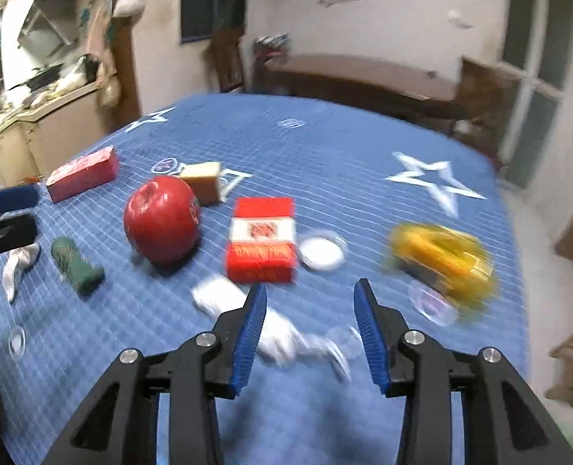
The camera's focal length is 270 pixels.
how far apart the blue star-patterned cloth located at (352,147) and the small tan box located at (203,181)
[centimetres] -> ~24.5 centimetres
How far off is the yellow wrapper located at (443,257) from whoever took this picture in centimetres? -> ~19.5 centimetres
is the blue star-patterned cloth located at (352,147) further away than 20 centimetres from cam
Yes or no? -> yes
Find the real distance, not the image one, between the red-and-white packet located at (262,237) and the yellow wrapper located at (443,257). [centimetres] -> ~15.4 centimetres
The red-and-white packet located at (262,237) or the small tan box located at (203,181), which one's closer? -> the red-and-white packet
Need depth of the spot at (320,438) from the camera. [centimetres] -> ~12.6 centimetres
